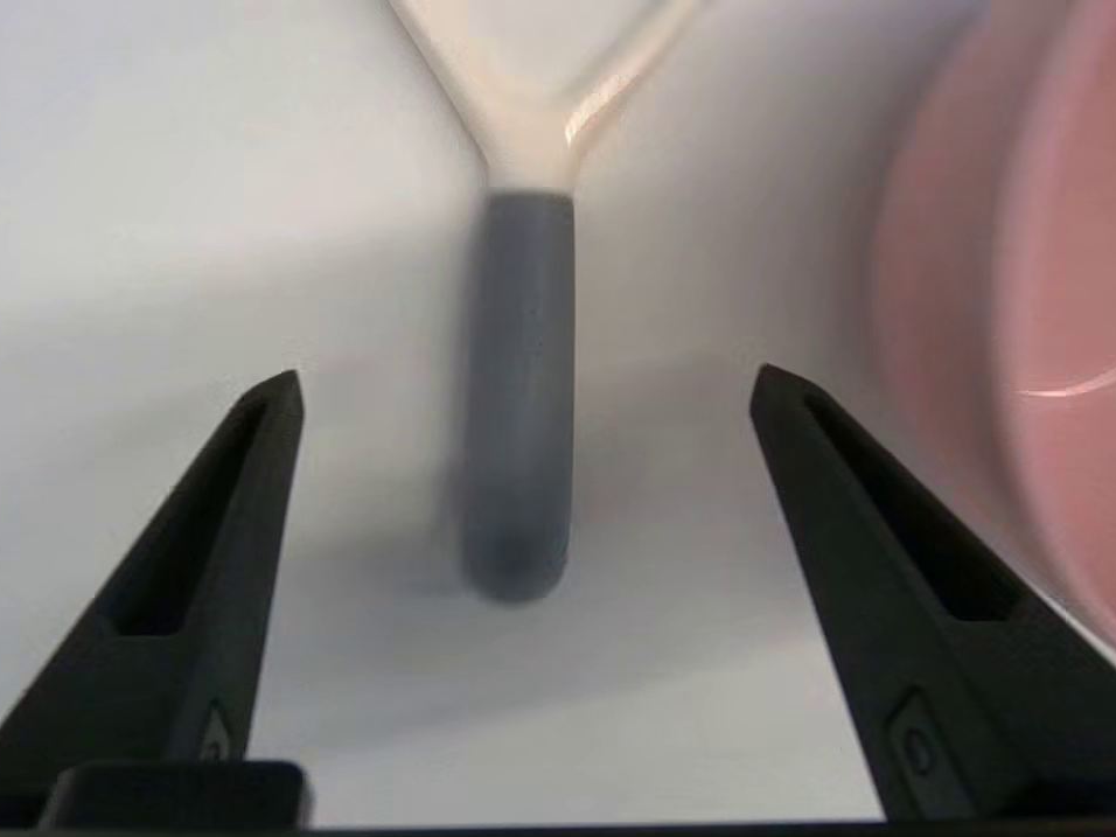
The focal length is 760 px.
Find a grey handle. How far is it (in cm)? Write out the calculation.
Pixel: (517, 447)
Edges: (514, 600), (525, 194)
Apparent size = √((525 - 514)² + (600 - 194)²) = 406 px
True size ≈ 9.1 cm
Distance = focal length × true size / apparent size = 760 × 9.1 / 406 = 17.0 cm
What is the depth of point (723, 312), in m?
0.174
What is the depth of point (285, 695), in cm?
17.9
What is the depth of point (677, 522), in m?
0.182
